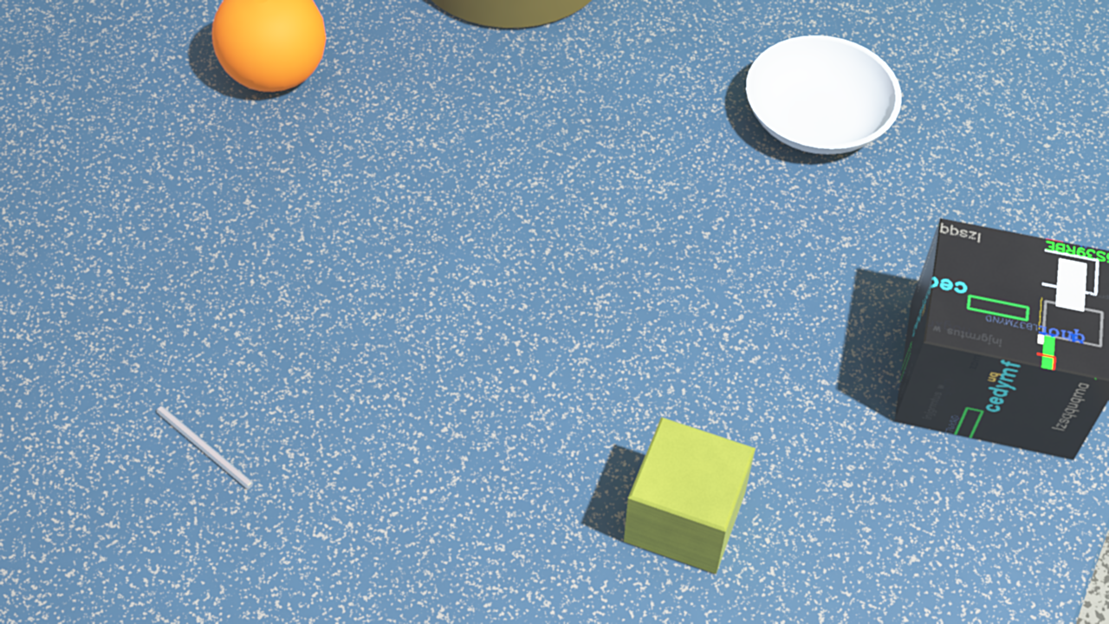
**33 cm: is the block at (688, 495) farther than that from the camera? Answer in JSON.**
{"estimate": true}

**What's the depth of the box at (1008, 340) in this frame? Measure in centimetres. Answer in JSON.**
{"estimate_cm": 69.5}

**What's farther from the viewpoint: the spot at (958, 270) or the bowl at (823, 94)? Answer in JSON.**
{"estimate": "bowl at (823, 94)"}

